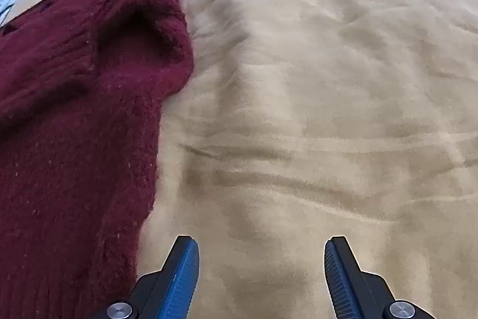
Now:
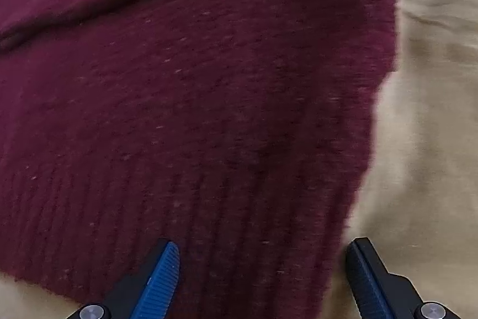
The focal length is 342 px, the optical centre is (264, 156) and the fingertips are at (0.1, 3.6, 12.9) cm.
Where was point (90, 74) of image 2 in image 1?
out of view
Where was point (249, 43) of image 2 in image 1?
[70, 190]
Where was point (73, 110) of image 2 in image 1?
out of view
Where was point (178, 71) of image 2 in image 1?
[34, 211]
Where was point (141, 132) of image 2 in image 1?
[15, 258]
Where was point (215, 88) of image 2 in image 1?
[52, 226]
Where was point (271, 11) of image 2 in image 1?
[86, 160]
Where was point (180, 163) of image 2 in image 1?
[37, 282]
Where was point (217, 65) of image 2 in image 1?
[53, 208]
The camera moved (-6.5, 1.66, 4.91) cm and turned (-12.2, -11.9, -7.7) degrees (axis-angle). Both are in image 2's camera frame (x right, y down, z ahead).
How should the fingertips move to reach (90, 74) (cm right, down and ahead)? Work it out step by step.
In image 1: out of view, so can't triangulate
Estimated depth ≈ 18.3 cm
Right of the camera ≈ -10.5 cm
Down from the camera ≈ -4.9 cm
Offset = (right, down, depth) - fingertips = (-10.5, -4.9, 18.3) - (0.1, 3.6, 12.9) = (-10.6, -8.5, 5.4) cm
Would closing now pinch that exact spot? no
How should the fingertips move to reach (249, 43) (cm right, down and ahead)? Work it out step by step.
In image 1: (70, 190)
Lens distortion: too large to triangulate
Estimated depth ≈ 14.1 cm
Right of the camera ≈ -0.7 cm
Down from the camera ≈ -4.8 cm
Offset = (right, down, depth) - fingertips = (-0.7, -4.8, 14.1) - (0.1, 3.6, 12.9) = (-0.8, -8.4, 1.2) cm
Would closing now pinch that exact spot? no
